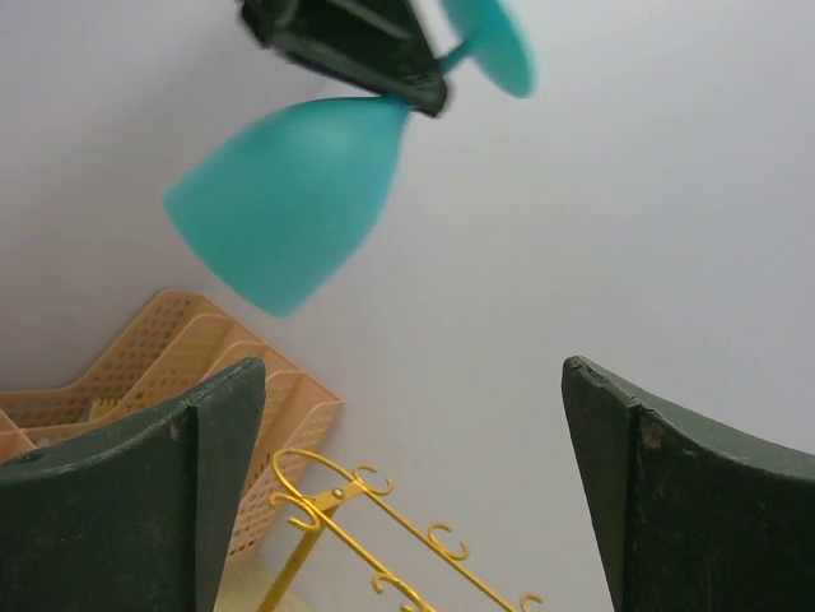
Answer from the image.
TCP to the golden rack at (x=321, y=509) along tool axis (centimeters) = 1.8
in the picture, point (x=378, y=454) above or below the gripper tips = below
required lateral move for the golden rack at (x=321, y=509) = left
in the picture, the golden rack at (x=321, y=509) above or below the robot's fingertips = below
